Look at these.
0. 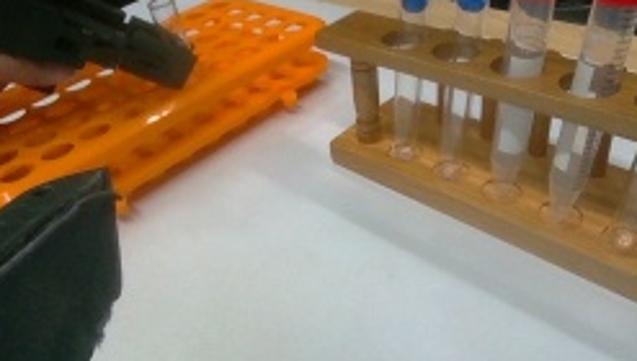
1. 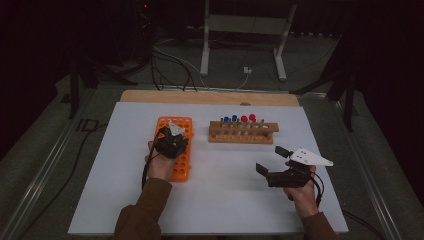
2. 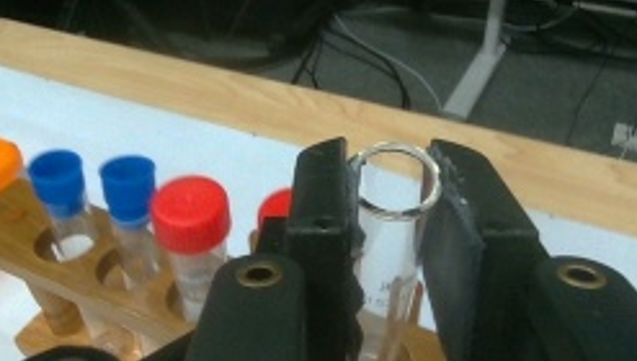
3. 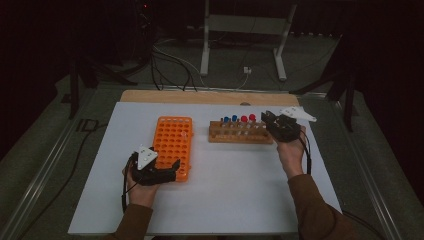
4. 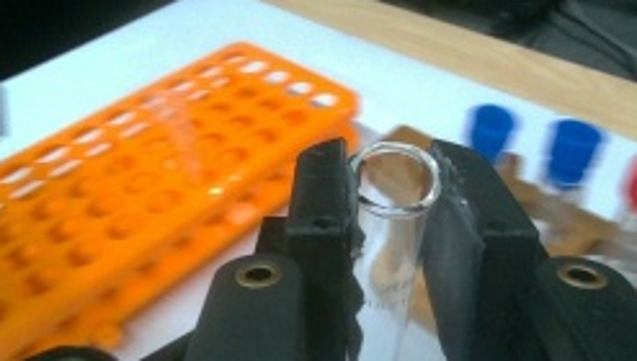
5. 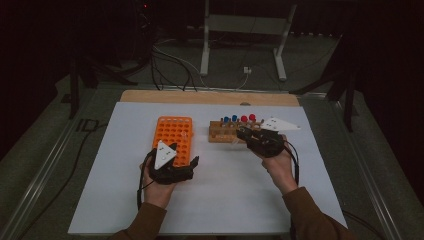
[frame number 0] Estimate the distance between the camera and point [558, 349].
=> Judging by eye, point [558, 349] is 0.22m from the camera.
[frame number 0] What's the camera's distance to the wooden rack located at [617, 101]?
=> The estimated depth of the wooden rack located at [617, 101] from the camera is 0.21m.
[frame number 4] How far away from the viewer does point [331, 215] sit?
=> The estimated depth of point [331, 215] from the camera is 0.08m.
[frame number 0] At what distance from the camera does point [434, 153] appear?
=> The camera sees point [434, 153] at a depth of 0.31m.
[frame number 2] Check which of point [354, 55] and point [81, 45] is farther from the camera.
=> As for point [354, 55] and point [81, 45], the farther away is point [354, 55].
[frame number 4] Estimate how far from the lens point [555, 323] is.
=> From the lens, point [555, 323] is about 0.06m away.
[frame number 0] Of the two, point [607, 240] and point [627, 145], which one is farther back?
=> Of point [607, 240] and point [627, 145], the more remote from the camera is point [627, 145].
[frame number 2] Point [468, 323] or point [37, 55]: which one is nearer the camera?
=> Of point [37, 55] and point [468, 323], the one nearer the lens is point [468, 323].
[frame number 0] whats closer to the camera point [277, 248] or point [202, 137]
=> Weighing point [277, 248] against point [202, 137] for camera distance, the nearer is point [277, 248].
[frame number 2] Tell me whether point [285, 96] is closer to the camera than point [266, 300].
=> No
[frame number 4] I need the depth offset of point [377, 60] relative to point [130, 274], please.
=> The range offset of point [377, 60] beyond point [130, 274] is 0.17m.
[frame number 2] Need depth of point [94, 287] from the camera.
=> Point [94, 287] is at a depth of 0.19m.
